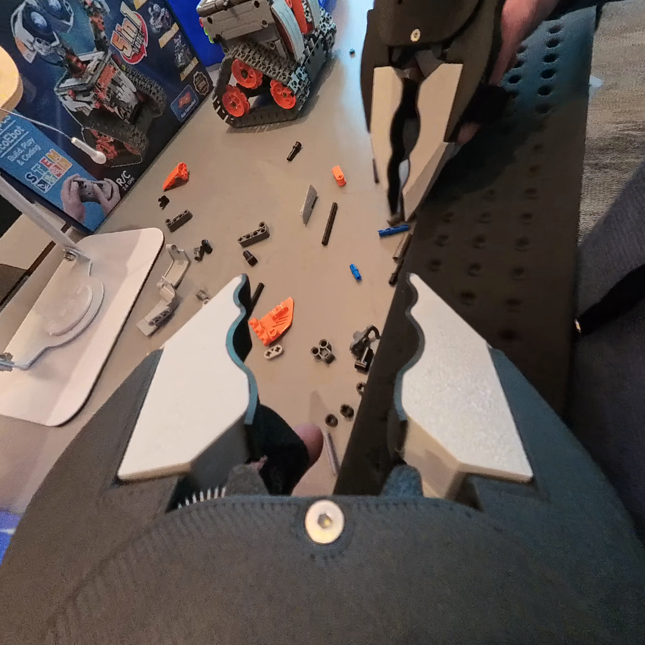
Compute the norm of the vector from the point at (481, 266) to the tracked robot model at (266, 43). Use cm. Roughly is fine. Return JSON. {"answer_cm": 36}
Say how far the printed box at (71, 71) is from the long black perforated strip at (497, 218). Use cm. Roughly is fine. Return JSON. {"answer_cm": 49}
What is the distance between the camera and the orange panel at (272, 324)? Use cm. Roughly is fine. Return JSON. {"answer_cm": 25}
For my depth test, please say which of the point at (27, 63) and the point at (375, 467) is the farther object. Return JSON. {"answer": "point at (27, 63)"}
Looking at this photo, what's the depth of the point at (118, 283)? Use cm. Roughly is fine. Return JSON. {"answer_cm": 34}
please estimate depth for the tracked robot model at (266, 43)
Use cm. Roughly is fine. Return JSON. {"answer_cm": 34}
